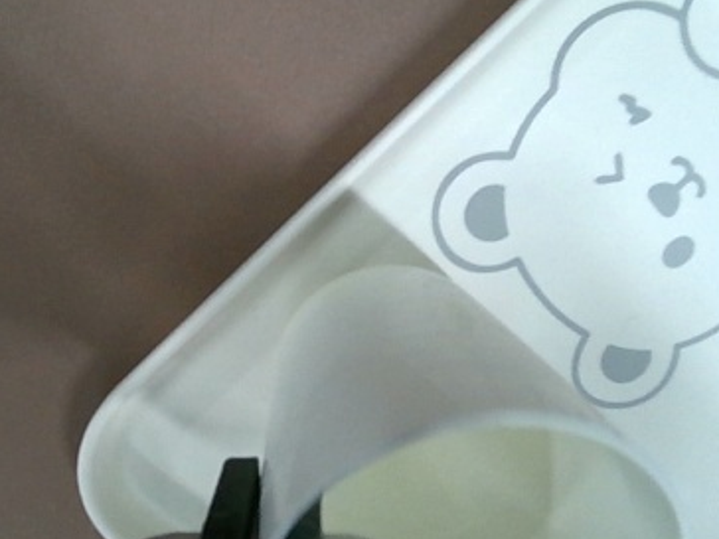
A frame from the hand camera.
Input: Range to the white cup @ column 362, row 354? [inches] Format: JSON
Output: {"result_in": 6.0}
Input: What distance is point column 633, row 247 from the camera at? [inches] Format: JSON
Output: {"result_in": 8.2}
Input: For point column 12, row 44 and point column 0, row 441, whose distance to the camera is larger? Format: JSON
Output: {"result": "point column 0, row 441"}
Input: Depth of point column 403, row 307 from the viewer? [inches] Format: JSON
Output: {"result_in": 6.7}
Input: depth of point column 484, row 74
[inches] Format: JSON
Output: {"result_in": 7.3}
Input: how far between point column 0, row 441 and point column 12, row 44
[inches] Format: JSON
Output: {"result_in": 4.1}
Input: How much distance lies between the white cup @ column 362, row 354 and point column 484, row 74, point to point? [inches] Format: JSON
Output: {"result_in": 3.1}
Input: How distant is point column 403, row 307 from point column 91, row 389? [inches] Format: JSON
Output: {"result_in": 3.6}
